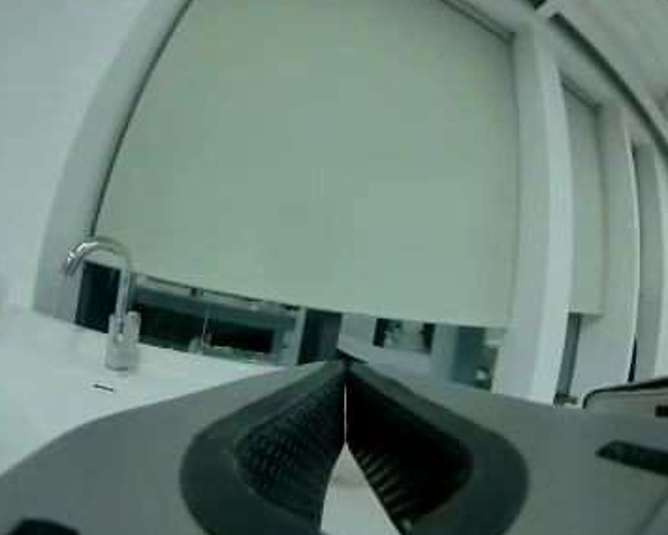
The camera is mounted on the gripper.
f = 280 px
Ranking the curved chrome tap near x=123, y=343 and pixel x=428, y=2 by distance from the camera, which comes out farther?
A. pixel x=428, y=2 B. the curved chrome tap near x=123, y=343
A

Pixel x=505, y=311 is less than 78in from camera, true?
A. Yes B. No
A

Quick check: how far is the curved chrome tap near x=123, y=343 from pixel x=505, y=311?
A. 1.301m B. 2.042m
A

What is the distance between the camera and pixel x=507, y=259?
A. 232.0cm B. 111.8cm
B

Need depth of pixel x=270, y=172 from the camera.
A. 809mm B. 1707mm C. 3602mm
A

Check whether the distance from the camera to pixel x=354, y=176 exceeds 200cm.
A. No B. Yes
A

